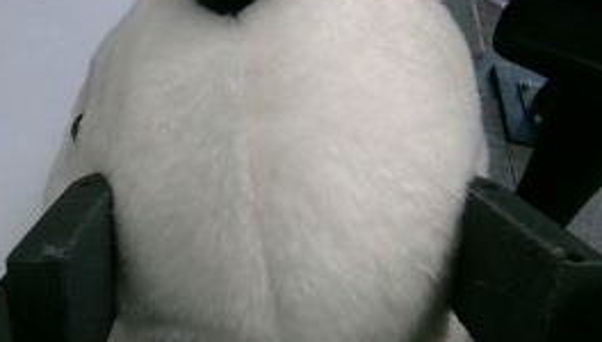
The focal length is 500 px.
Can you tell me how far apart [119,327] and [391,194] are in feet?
0.179

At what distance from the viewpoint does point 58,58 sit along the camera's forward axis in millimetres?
325

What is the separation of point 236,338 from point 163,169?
3.1cm

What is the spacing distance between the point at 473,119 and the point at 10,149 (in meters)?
0.271

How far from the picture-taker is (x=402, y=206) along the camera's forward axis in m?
0.087

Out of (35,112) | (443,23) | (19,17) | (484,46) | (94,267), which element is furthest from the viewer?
(484,46)

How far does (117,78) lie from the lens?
0.310ft

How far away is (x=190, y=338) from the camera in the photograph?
3.29 inches

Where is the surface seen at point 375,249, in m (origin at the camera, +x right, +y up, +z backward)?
(0.012, -0.013, -0.085)

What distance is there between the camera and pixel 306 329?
0.082 meters

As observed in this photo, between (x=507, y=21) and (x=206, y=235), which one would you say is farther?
(x=507, y=21)

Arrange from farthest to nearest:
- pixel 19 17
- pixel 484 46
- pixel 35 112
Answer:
1. pixel 484 46
2. pixel 19 17
3. pixel 35 112

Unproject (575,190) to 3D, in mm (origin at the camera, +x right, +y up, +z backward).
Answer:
(251, -18, -491)

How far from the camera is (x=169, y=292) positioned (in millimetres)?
84

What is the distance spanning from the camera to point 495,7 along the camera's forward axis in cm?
181.0

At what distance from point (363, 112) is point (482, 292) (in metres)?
0.036

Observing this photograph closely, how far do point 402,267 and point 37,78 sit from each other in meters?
0.306

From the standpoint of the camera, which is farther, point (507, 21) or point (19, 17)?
point (507, 21)

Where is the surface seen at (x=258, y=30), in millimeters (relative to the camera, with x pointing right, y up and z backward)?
(-8, 25, -88)

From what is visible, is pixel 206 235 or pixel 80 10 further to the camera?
pixel 80 10

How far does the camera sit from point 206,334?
0.083 meters

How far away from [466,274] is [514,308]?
1.3cm

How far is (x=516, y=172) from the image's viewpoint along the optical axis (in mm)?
1346
